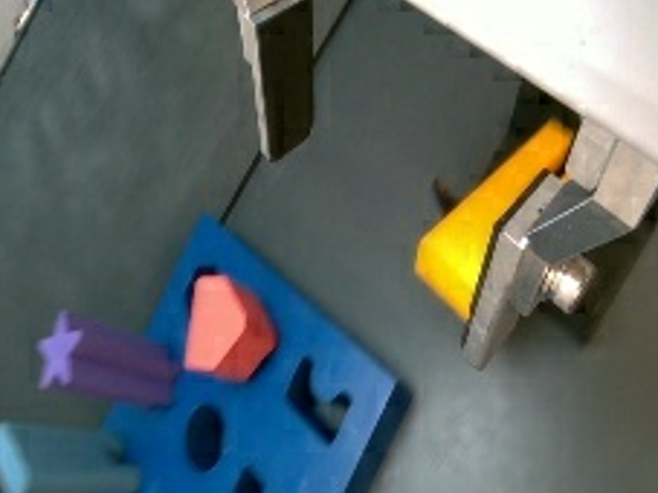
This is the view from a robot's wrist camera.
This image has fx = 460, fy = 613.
The physical width of the block at [230, 332] comes out to 6.2 cm.
